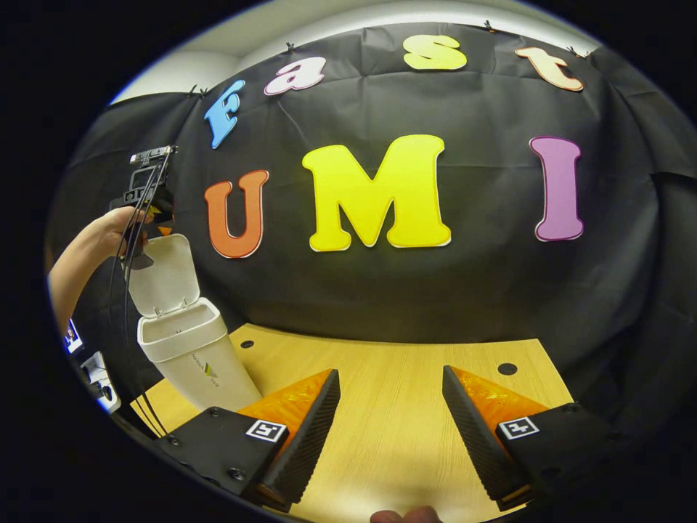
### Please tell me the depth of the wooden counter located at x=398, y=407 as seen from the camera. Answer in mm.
405 mm.

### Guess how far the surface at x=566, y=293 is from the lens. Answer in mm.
403 mm.

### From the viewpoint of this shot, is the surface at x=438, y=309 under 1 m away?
Yes.

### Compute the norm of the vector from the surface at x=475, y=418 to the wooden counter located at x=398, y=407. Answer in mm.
441 mm.

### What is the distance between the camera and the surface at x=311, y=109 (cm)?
53.8 cm.

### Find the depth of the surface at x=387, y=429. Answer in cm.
34.4 cm.

